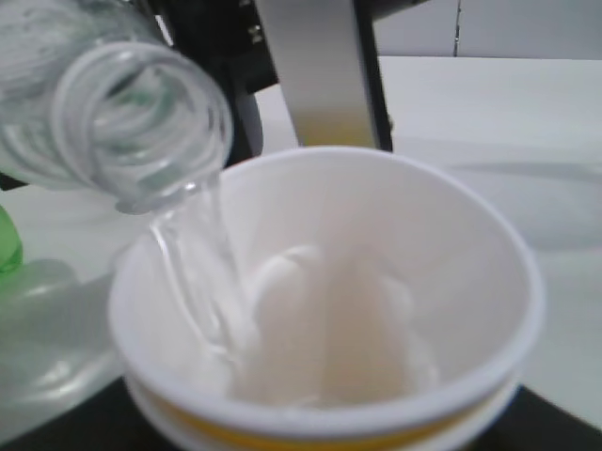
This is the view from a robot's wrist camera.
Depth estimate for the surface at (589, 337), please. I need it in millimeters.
220 millimeters.
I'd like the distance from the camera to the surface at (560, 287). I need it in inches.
9.8 inches.
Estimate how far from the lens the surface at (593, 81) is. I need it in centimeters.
51.0 centimeters.
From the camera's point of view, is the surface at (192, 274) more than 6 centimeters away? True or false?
True.
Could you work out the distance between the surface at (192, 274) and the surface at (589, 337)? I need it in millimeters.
205 millimeters.
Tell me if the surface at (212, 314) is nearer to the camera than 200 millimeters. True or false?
True.
